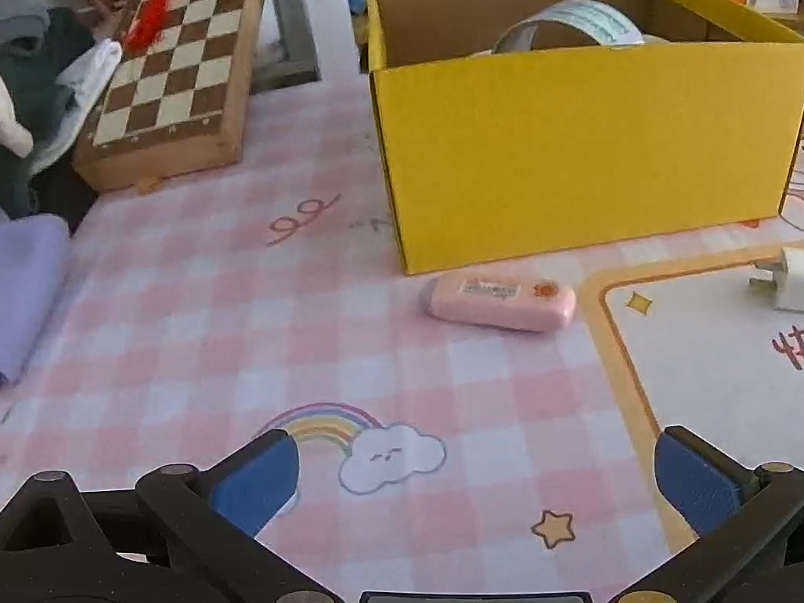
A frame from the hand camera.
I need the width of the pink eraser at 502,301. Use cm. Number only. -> 2.6
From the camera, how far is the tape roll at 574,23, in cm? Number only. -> 26.1
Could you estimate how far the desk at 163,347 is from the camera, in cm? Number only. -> 28.5
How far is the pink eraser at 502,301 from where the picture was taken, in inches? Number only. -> 10.7
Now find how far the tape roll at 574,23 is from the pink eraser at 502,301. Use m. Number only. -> 0.140
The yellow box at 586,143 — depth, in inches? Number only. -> 10.9
